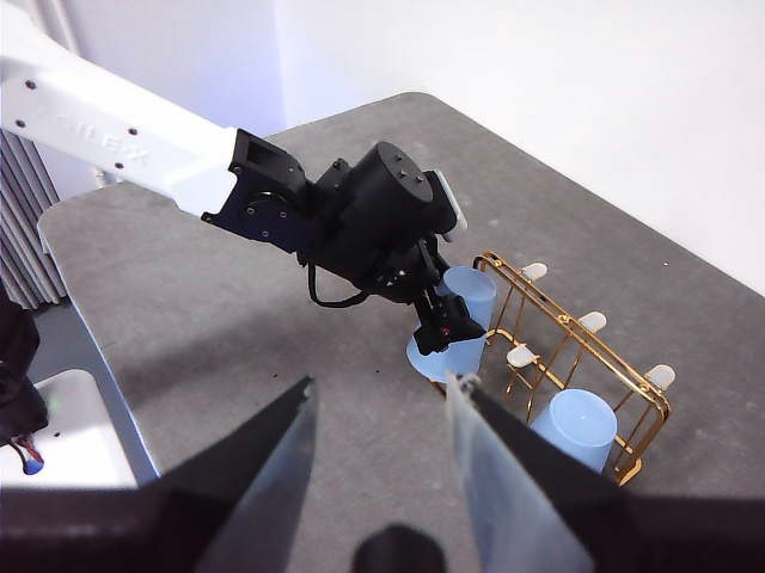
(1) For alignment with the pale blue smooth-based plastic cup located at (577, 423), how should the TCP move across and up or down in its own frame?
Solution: 155 millimeters to the right, 199 millimeters down
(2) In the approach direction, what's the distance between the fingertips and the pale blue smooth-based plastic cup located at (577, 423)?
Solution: Around 274 millimeters
